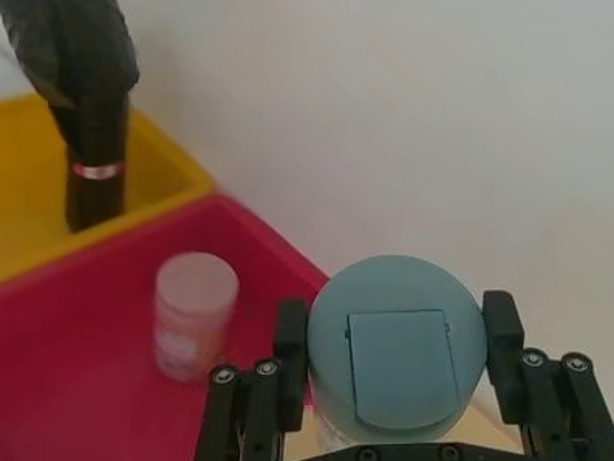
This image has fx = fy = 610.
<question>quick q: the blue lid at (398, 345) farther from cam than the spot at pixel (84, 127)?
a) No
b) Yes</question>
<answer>a)</answer>
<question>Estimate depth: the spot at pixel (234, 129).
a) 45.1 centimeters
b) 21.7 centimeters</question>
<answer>a)</answer>
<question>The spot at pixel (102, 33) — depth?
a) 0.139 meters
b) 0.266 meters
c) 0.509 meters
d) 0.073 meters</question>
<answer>b)</answer>
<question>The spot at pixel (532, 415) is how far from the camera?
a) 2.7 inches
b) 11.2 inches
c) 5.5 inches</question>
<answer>c)</answer>
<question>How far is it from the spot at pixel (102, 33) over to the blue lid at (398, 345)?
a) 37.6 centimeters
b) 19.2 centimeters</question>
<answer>b)</answer>
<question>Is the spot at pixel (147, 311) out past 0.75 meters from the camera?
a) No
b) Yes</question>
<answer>a)</answer>
